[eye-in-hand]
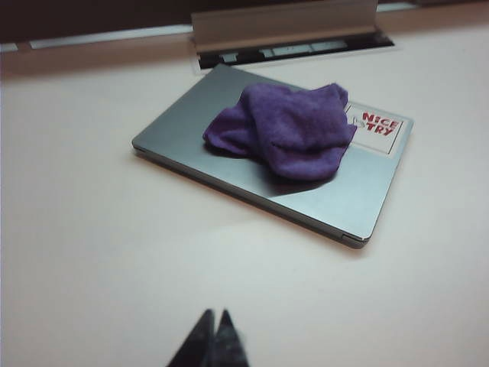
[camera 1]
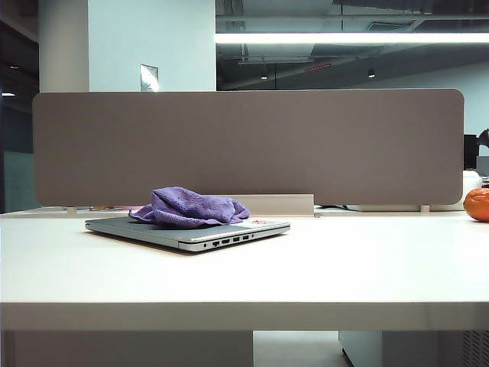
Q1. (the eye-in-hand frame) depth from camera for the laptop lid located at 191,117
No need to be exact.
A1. Approximately 50 cm.

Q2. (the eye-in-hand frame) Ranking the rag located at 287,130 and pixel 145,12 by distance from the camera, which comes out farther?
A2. Pixel 145,12.

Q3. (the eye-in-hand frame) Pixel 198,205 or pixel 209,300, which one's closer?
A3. Pixel 209,300.

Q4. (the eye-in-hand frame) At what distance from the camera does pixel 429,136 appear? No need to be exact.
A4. Approximately 50 cm.

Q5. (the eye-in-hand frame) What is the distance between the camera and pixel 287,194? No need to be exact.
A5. Approximately 40 cm.

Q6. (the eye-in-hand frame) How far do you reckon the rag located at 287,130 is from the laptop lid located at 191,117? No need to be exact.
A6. Approximately 17 cm.

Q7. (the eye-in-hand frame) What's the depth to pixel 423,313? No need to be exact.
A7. Approximately 33 cm.

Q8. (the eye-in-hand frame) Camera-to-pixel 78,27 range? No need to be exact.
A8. Approximately 66 cm.

